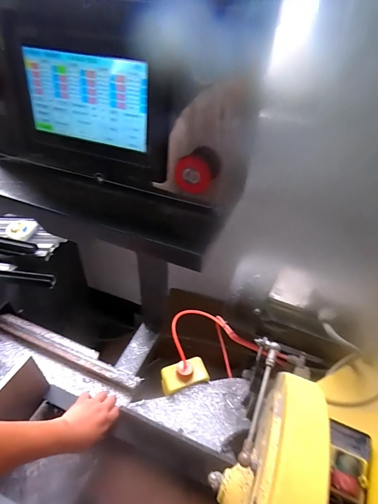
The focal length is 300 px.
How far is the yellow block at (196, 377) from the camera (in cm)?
68.0
